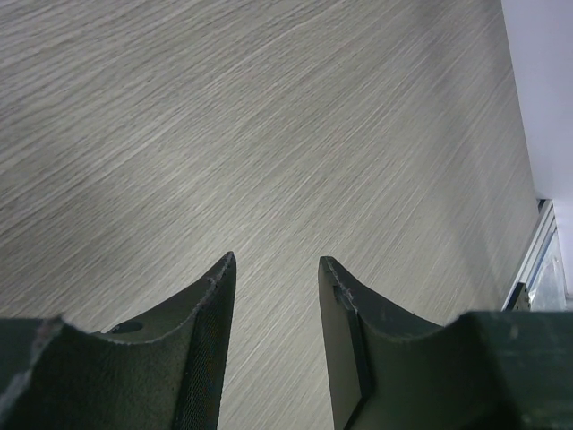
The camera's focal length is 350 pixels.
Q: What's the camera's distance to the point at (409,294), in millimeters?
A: Approx. 386 mm.
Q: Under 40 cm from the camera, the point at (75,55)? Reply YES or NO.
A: YES.
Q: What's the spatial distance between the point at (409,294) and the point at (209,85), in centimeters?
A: Approx. 29.9 cm.
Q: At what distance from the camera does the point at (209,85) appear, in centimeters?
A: Approx. 22.1 cm.
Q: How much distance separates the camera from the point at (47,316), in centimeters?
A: Approx. 17.4 cm.
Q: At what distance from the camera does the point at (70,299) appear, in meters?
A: Approx. 0.179 m.
